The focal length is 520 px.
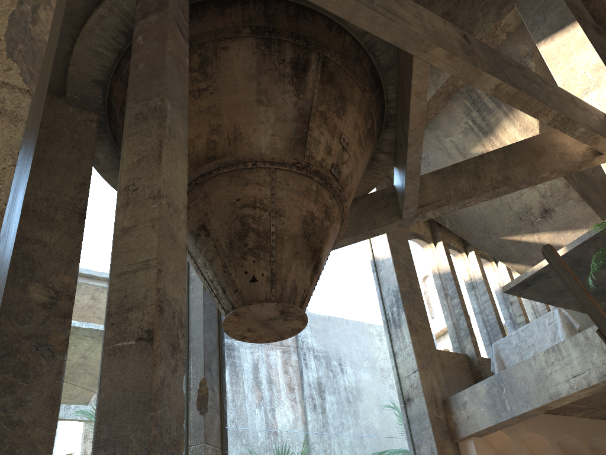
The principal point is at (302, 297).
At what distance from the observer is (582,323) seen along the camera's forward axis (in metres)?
8.10

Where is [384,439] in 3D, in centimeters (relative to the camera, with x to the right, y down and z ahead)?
(793, 1372, 5031)

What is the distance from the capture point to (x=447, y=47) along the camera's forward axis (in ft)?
16.5

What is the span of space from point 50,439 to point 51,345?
78 centimetres

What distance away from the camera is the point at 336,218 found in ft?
17.8

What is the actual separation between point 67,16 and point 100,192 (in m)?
15.8

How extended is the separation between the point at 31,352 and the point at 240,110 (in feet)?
9.23

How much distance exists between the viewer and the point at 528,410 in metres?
7.42

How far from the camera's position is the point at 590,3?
8.64 metres

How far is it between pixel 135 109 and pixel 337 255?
995 inches

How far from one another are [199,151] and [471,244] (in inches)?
326

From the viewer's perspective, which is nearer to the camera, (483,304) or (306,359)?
(483,304)

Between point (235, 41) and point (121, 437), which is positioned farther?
point (235, 41)

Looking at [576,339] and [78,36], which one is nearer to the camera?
[78,36]

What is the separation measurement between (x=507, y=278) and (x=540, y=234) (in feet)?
6.80

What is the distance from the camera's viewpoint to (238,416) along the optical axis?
4747 cm

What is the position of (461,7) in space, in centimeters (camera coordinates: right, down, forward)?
(294, -538, 965)

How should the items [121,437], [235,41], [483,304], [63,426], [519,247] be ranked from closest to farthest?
1. [121,437]
2. [235,41]
3. [519,247]
4. [483,304]
5. [63,426]

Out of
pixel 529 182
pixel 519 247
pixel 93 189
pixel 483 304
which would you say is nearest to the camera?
pixel 529 182

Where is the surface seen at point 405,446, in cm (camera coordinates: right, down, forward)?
(1014, 1464, 5134)

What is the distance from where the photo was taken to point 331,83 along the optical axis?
5.22 meters

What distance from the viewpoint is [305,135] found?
5011 millimetres

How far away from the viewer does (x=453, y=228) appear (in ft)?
36.2
